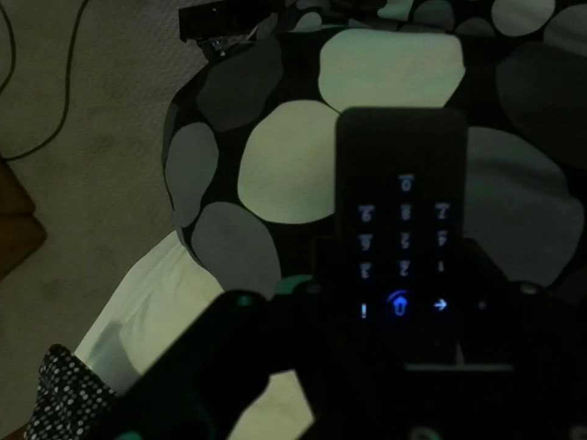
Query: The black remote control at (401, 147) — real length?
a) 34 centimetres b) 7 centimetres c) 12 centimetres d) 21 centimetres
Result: b
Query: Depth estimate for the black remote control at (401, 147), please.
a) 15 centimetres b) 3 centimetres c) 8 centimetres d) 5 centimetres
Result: a
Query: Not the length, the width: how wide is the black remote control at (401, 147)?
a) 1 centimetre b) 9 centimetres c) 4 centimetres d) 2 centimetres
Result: c
